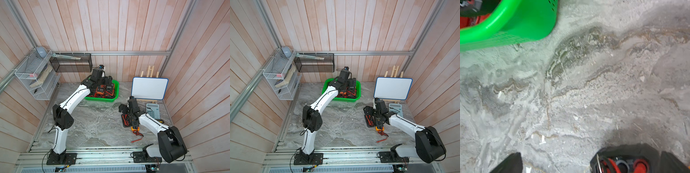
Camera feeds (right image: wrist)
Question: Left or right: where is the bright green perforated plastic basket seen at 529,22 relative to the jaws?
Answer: left

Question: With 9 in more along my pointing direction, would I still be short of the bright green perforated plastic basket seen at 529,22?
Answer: no

